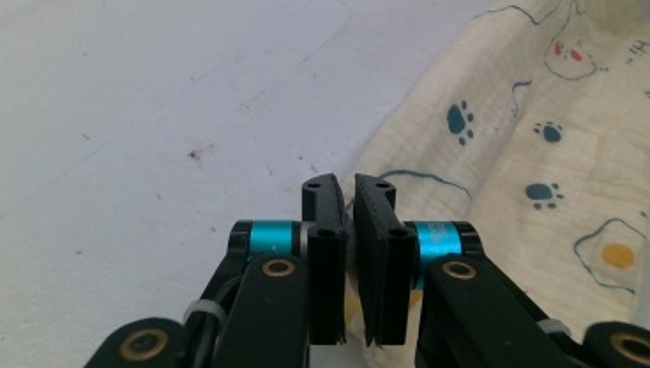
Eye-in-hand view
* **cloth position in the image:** x=550, y=154
